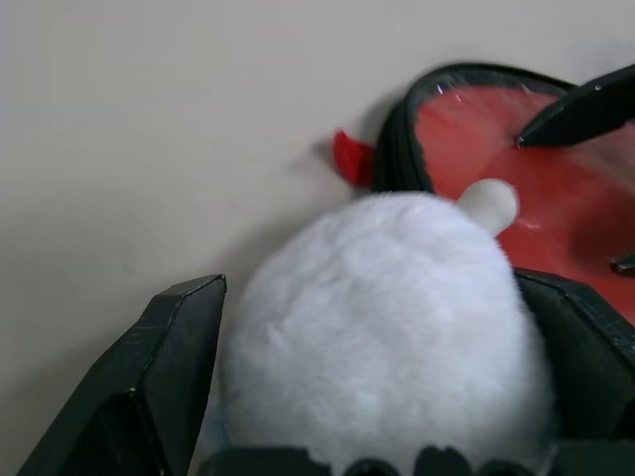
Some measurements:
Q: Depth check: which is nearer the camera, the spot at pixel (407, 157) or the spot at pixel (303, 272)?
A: the spot at pixel (303, 272)
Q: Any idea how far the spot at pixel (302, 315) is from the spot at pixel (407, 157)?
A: 86 mm
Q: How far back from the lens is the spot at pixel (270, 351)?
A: 72 mm
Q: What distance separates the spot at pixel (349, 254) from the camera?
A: 81 mm
